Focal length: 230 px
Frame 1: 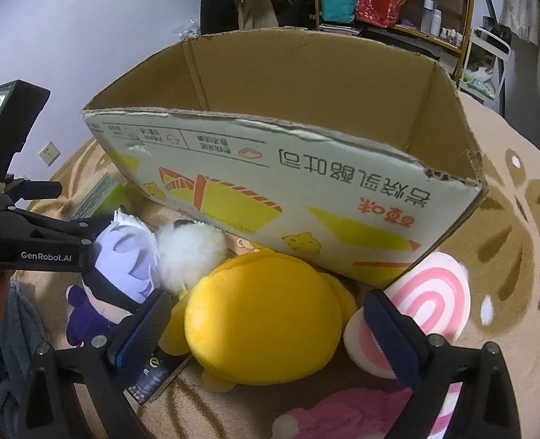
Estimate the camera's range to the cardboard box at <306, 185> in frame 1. 9.3cm
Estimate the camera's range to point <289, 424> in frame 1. 7.3cm
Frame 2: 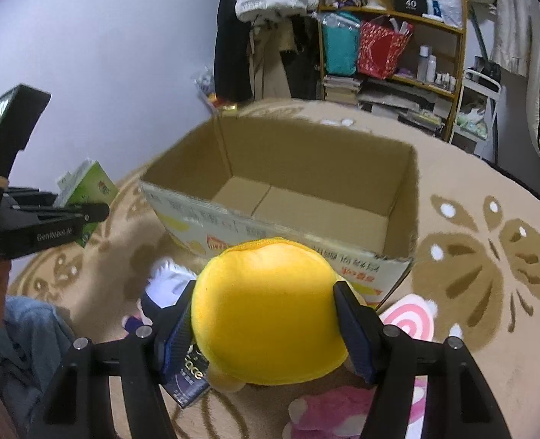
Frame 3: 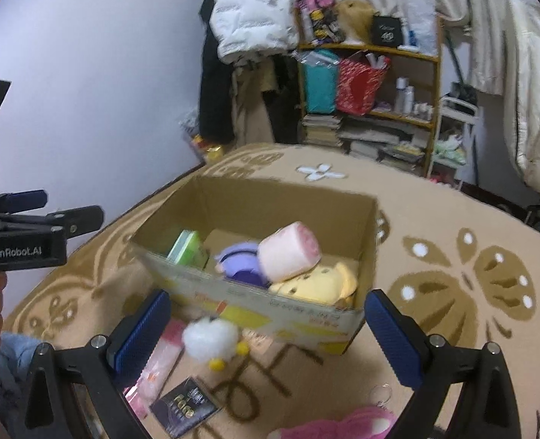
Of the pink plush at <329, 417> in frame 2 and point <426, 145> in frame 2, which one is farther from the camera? point <426, 145> in frame 2
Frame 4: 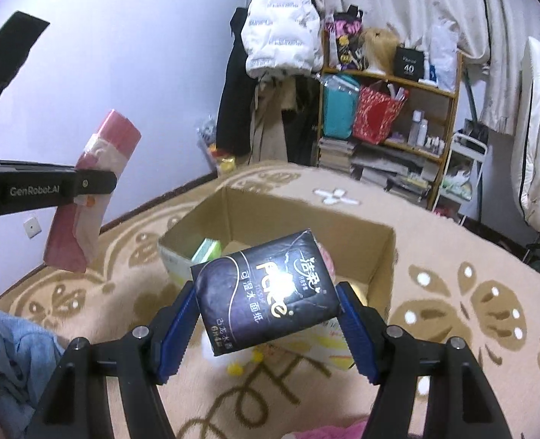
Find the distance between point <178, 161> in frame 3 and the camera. 130.4cm
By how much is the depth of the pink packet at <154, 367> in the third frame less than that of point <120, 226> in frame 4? 25.7cm
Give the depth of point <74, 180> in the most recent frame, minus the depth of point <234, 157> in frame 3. -56.1cm
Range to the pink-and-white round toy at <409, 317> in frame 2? 15.1cm
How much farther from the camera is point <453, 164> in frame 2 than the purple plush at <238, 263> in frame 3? 8.2cm
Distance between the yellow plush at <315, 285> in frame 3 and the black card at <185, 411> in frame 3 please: 19.0cm
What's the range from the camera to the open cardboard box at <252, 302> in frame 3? 18.3cm
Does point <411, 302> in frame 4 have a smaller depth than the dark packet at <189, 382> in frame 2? no
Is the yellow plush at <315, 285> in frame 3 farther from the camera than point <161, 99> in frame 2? no
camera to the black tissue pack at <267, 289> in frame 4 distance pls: 10.3cm
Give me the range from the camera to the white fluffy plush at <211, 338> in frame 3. 20.4cm
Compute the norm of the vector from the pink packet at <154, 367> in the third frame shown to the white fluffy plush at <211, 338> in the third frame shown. 8.6cm
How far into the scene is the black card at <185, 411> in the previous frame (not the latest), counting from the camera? 15.9cm
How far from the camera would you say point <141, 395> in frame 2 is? 4.1cm
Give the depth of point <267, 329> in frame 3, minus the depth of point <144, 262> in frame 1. 10.0cm
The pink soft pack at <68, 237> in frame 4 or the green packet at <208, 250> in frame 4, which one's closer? the pink soft pack
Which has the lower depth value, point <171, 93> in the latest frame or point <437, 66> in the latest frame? point <437, 66> in the latest frame
